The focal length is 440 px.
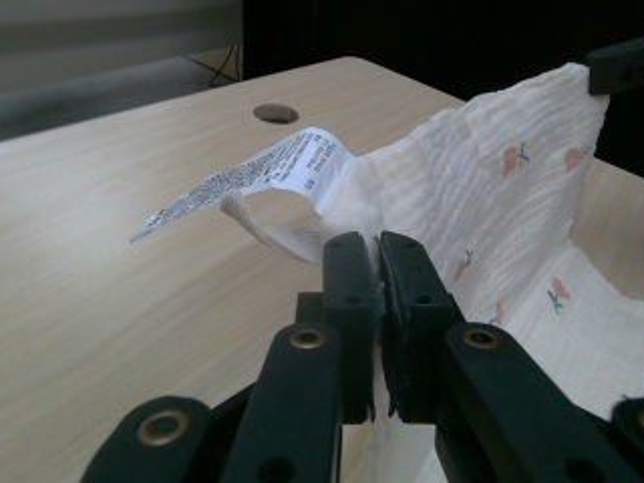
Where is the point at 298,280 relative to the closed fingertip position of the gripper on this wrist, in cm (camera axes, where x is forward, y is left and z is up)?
(18.2, 2.7, -1.9)

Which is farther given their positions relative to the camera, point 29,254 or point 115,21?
point 115,21

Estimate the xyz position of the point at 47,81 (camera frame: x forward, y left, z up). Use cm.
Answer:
(134.7, 84.5, 49.3)

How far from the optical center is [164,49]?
5.207 feet

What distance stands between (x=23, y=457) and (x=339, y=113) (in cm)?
42.1

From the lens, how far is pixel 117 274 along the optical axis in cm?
27.7

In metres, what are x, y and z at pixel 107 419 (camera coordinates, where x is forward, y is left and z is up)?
(0.209, 0.102, -0.085)

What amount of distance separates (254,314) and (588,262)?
0.278 m

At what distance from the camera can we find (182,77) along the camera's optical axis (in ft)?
6.598

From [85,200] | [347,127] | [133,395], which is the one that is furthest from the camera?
[347,127]

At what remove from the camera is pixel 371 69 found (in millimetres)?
628

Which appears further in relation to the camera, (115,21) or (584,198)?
(115,21)

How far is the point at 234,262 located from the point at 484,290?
0.161 metres

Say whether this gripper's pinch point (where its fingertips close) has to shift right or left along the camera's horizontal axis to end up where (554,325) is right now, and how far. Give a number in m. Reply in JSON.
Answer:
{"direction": "right", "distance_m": 0.149}

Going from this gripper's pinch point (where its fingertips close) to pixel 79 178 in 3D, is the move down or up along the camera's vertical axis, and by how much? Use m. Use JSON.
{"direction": "up", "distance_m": 0.057}

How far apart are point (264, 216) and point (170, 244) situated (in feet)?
0.245

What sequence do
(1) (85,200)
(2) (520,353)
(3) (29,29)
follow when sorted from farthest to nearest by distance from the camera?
1. (3) (29,29)
2. (1) (85,200)
3. (2) (520,353)

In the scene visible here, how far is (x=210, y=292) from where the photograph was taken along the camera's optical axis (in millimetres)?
276

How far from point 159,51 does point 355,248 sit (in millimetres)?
1737

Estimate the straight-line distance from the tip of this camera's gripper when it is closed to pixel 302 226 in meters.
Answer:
0.230

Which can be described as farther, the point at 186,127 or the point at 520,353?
the point at 186,127

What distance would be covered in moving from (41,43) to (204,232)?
52.67 inches

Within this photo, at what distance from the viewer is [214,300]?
10.72 inches

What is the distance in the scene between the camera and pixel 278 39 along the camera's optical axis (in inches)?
51.89

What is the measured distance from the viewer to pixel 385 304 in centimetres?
9.1

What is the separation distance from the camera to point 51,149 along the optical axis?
36.6cm

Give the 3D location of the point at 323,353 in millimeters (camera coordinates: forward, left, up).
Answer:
(67, 0, -17)
